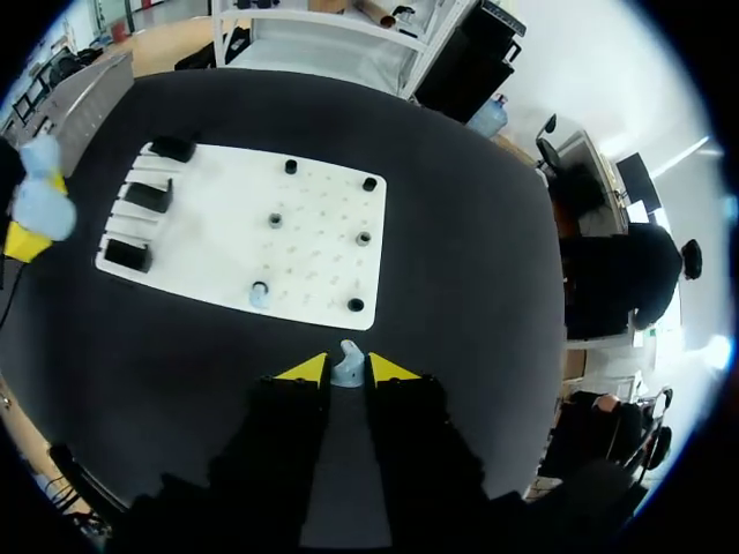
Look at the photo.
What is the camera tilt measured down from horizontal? 68°
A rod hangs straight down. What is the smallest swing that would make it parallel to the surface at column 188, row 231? 90°
